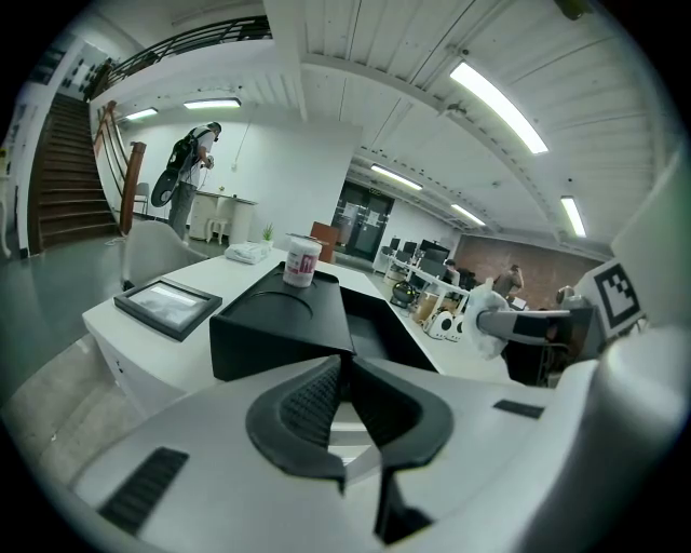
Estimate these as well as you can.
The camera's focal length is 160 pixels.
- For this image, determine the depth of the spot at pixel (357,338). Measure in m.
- 0.30 m
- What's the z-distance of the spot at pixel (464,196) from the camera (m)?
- 3.32 m
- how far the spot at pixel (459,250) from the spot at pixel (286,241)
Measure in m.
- 5.64 m
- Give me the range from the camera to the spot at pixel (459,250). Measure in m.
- 5.09 m
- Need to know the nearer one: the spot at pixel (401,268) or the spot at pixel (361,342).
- the spot at pixel (361,342)
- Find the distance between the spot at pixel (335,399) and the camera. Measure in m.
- 0.09 m
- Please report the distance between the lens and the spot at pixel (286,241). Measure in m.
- 2.79 m
